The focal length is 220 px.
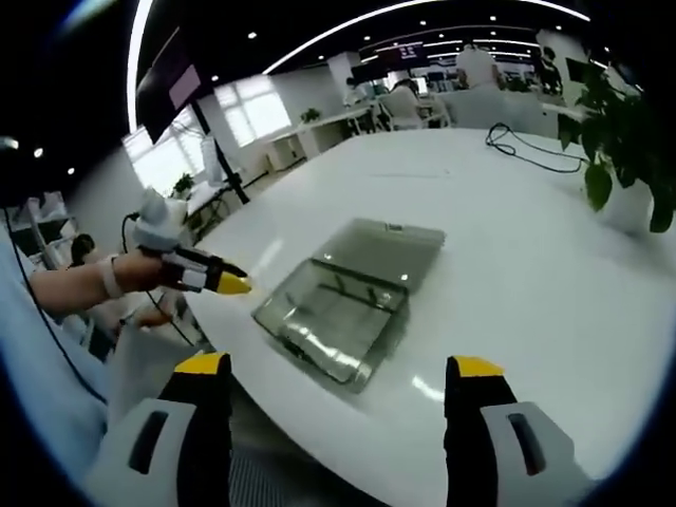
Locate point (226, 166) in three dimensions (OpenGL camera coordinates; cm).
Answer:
(-54.1, 44.4, -91.7)

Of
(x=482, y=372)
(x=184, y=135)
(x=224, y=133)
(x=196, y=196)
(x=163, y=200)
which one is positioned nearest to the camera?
(x=482, y=372)

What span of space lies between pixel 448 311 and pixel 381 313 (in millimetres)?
81

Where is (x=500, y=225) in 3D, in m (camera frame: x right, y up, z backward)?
(0.264, 0.054, -0.294)

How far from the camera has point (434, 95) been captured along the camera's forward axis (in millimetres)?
1884

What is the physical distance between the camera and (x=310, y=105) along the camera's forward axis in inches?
186.67

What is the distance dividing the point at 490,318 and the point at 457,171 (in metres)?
0.417

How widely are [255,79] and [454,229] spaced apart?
5765mm

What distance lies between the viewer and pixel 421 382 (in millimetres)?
182

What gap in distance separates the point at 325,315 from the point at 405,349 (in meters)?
0.115

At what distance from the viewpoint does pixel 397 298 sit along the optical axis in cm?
23.9

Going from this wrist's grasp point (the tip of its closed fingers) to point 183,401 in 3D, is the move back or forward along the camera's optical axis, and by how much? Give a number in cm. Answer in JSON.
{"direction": "back", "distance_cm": 7.3}

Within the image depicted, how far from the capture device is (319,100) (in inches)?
190.56

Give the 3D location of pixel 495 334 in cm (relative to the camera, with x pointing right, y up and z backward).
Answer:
(16.7, -8.1, -18.4)

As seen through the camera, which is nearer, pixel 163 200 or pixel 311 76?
pixel 163 200

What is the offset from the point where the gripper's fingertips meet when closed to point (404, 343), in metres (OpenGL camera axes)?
(0.067, -0.031, -0.097)

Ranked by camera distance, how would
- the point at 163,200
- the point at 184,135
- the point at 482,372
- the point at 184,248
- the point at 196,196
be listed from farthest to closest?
1. the point at 184,135
2. the point at 196,196
3. the point at 184,248
4. the point at 163,200
5. the point at 482,372

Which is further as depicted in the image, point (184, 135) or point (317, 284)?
point (184, 135)

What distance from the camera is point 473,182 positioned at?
1.366 ft

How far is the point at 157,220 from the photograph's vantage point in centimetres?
21.0

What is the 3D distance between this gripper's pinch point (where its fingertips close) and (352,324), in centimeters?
13.9

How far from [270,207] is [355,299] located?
0.519 m

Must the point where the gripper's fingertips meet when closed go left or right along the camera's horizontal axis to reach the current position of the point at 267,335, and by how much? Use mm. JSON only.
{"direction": "left", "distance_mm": 105}

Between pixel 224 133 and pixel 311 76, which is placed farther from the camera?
pixel 311 76

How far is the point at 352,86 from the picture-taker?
3.280 m

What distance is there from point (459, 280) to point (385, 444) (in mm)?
209

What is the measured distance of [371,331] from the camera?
247 mm
